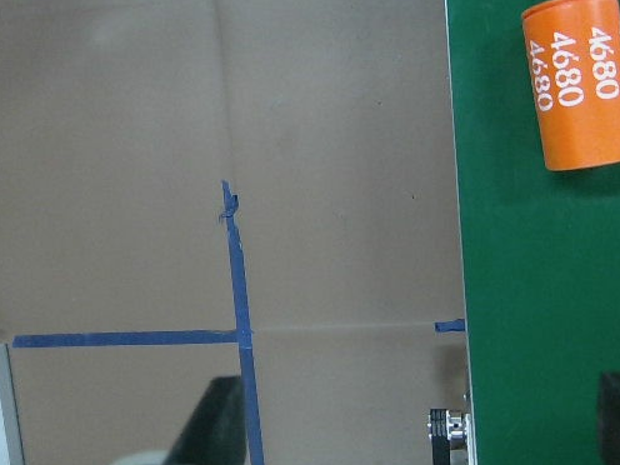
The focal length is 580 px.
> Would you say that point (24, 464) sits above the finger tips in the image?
No.
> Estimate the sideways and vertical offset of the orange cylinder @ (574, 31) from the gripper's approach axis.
It's 3 inches to the right and 5 inches up.
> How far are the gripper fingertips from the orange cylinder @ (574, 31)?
The gap is 7 inches.
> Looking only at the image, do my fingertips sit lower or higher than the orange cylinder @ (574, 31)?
In the image, the fingertips appear lower than the orange cylinder @ (574, 31).
